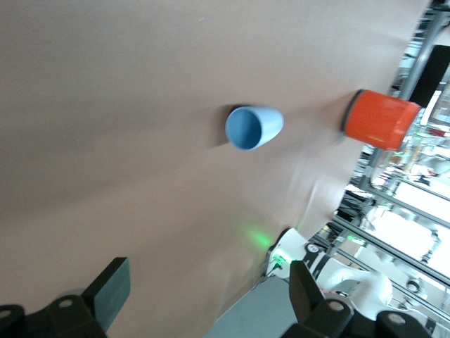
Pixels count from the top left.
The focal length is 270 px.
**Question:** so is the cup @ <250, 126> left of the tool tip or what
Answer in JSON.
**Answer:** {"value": false}

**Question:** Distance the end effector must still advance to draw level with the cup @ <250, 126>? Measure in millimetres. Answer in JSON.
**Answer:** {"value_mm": 354}

